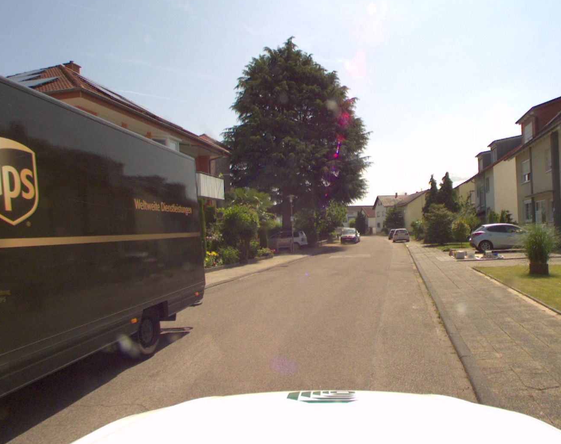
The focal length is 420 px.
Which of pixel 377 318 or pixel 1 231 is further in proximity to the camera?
pixel 377 318

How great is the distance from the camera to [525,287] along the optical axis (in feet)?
29.0

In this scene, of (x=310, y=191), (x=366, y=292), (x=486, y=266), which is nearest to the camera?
(x=366, y=292)

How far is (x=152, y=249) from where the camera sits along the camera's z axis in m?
5.46

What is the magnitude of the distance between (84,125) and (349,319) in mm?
4988

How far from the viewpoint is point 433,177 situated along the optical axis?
49.2 m

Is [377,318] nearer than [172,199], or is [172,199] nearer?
[172,199]

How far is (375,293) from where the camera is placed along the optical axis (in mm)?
9884

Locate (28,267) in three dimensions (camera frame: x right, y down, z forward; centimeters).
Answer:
(-199, 36, 353)

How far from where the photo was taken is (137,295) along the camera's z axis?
5.05m

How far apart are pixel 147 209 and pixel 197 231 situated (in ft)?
4.63

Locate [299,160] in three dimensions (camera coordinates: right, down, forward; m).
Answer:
(1.67, -4.68, 32.35)

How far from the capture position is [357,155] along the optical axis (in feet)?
123

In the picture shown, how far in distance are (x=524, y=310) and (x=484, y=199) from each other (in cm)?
3679

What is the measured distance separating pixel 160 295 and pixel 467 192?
53.0 meters

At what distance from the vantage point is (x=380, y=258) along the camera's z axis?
2094cm

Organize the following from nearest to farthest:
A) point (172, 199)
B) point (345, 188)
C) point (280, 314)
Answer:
point (172, 199) < point (280, 314) < point (345, 188)

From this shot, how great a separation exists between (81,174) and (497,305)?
23.1 feet

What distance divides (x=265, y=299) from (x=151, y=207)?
468 cm

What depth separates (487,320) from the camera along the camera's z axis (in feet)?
21.0

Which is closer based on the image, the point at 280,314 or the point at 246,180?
the point at 280,314

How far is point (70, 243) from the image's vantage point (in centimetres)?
400

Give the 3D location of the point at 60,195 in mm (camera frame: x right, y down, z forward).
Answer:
(-1966, -235, 3989)
